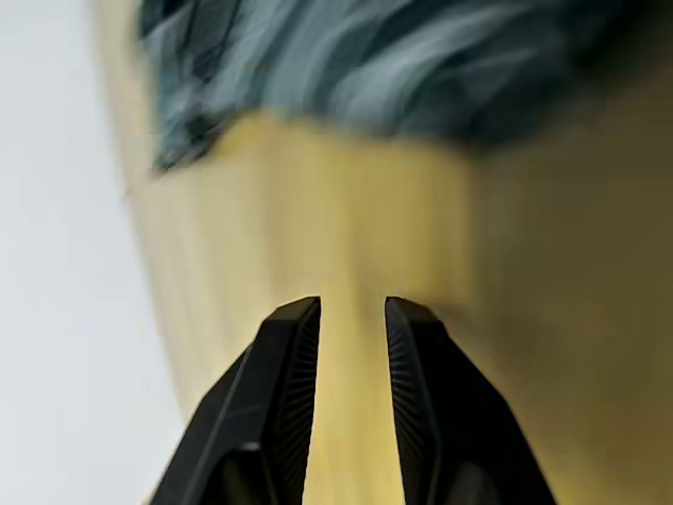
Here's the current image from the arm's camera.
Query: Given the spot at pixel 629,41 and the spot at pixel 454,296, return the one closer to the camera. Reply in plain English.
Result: That would be the spot at pixel 629,41.
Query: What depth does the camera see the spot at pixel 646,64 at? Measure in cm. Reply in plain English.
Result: 6.1 cm from the camera.
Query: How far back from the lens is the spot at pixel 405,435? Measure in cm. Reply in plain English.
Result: About 6.8 cm from the camera.
